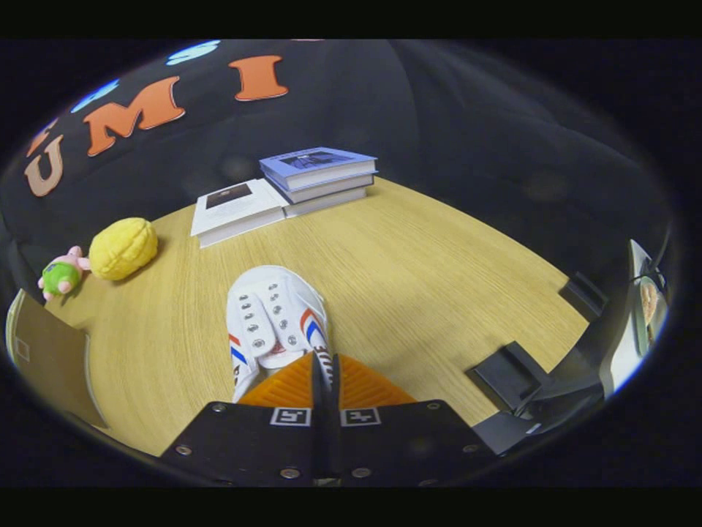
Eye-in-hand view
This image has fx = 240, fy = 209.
What depth would a depth sensor at the camera report for the yellow plush located at (123, 247), in meters?
Answer:
I'd estimate 0.256 metres.
Of the white book located at (233, 208) and the wooden table located at (423, 278), which is a longer way from the camera?
Answer:
The white book is the more distant one.
What's the distance from my viewpoint to the spot at (431, 323), in meters?
Answer:
Somewhere near 0.214 metres.
Identify the one closer to the camera: the spot at (380, 355) or the spot at (522, 275).
Answer:
Pretty sure it's the spot at (380, 355).
The spot at (277, 398) or the spot at (183, 299), which one's closer?
Answer:
The spot at (277, 398), it seems.
Which object, the spot at (447, 298) or the spot at (358, 254), has more distance to the camera?
Answer:
The spot at (358, 254) lies farther out.
Determine the distance from the white book located at (233, 208) to the yellow plush located at (123, 247). Report lengths in meters.
Answer:
0.220 metres or so.
